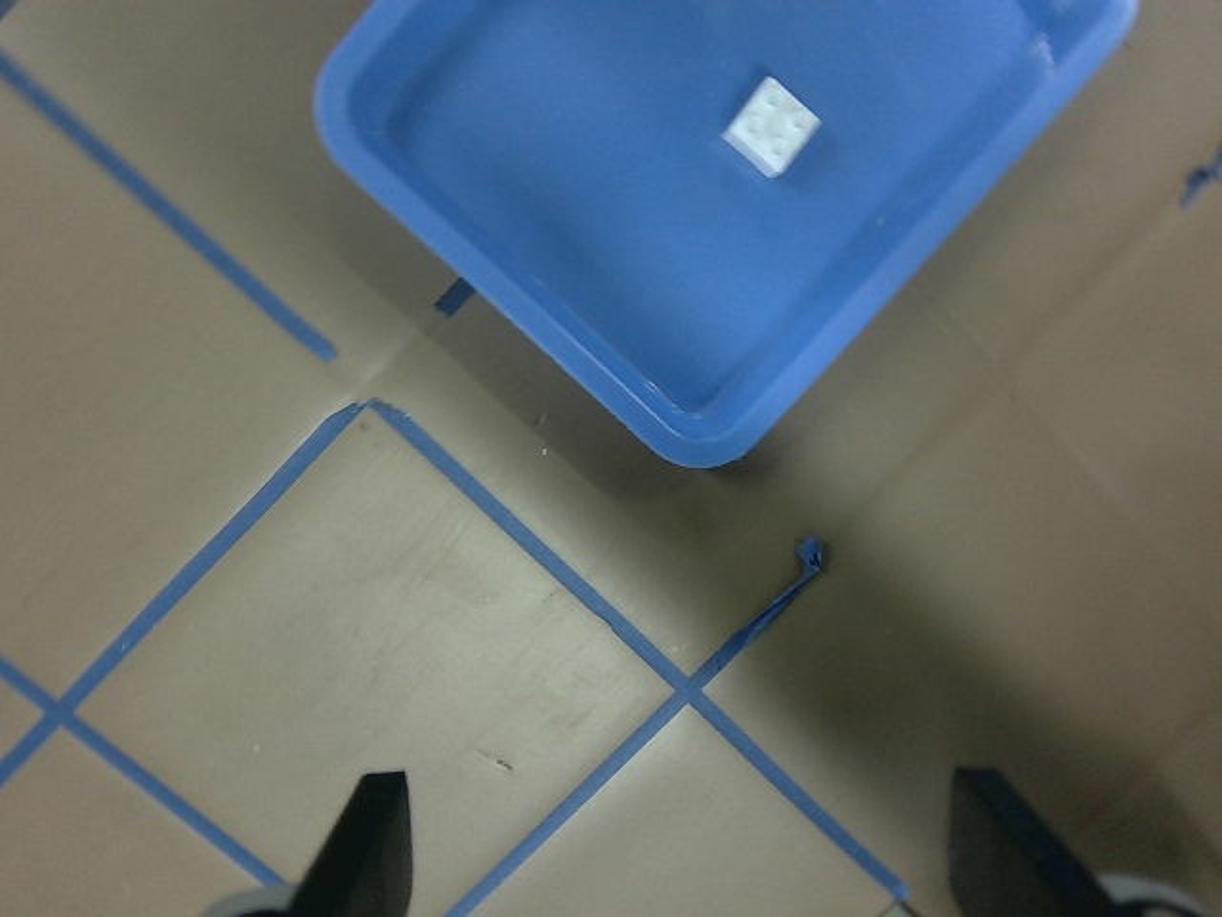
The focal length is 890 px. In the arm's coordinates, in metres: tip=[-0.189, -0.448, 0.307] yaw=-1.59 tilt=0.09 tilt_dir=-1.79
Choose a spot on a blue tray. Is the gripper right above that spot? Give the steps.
Blue tray: pixel (537, 134)
Spot straight below the gripper: (588, 493)
Offset right in the image ≈ -0.022 m
Offset up in the image ≈ 0.183 m
Image right, in the arm's axes = (cos(yaw), sin(yaw)) = (cos(-1.59), sin(-1.59)) = (-0.019, -1.000)
Image up, in the arm's axes = (-sin(yaw), cos(yaw)) = (1.000, -0.019)
Move = offset right × image right + offset up × image up = -0.022 × (-0.019, -1.000) + 0.183 × (1.000, -0.019) = (0.183, 0.019) m
New position = tip + move = (-0.189, -0.448) + (0.183, 0.019) = (-0.006, -0.429) m
Distance to move = √(0.183² + 0.019²) = 0.184 m
Lined up (within 0.02 m)? 0.184 ≥ 0.02, so no
